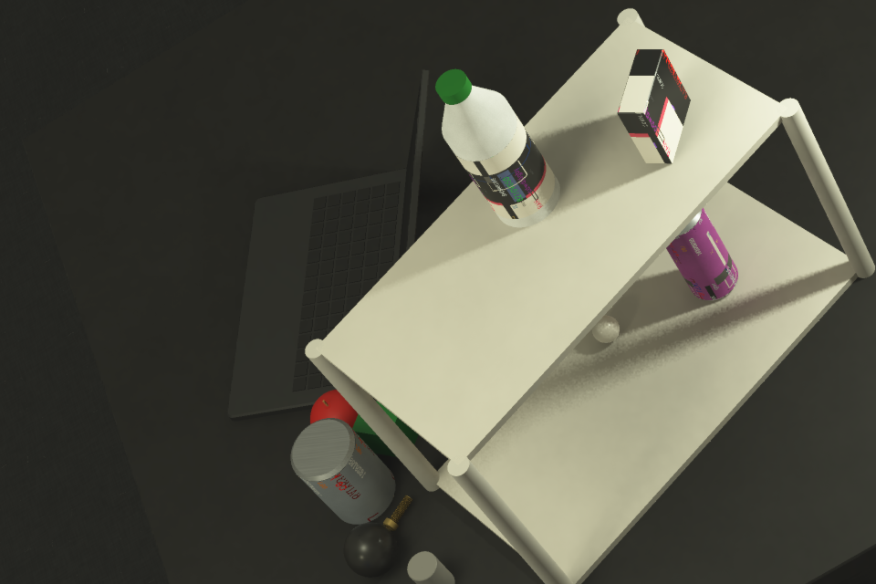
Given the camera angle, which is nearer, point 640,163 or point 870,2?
point 640,163

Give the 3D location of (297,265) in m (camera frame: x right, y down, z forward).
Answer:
(-0.164, -0.030, 2.558)

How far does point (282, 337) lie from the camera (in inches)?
98.82

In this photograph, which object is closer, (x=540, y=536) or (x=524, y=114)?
(x=540, y=536)

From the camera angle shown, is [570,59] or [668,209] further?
[570,59]

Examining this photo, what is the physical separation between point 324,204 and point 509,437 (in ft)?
1.410

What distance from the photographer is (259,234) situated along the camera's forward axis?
8.557 feet

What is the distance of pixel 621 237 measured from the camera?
6.685 ft

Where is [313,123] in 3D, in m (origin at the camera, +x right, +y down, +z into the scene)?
(-0.152, -0.205, 2.687)

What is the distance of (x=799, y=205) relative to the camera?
91.75 inches

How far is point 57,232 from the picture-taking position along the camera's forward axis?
2.769 m

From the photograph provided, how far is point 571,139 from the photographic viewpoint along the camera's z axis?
2.125m

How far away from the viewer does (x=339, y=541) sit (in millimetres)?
2343

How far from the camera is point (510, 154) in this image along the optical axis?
6.597 feet

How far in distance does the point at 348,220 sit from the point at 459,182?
0.138 metres

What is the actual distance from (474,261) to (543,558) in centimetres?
29.3

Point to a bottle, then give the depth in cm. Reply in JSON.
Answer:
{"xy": [496, 151], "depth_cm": 200.0}

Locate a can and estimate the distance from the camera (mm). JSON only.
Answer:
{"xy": [343, 471], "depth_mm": 2260}

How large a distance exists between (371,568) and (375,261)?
0.405 meters
